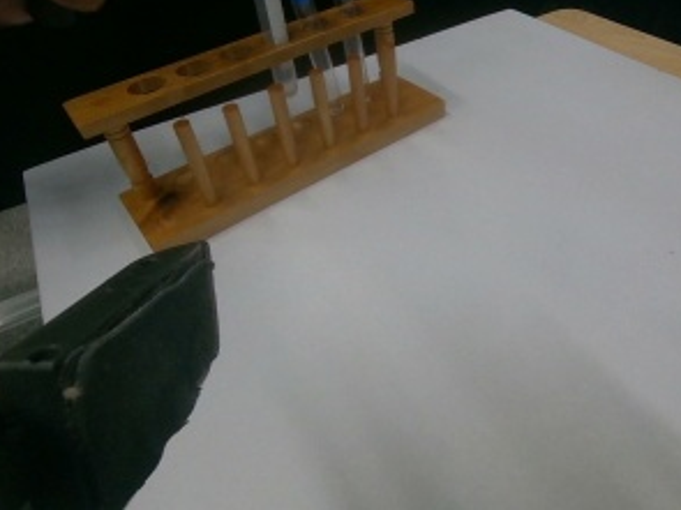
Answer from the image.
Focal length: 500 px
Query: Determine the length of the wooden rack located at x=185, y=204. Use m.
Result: About 0.200 meters.
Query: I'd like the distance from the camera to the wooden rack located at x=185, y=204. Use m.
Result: About 0.327 meters.
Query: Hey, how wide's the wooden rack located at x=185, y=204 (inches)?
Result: About 4.2 inches.
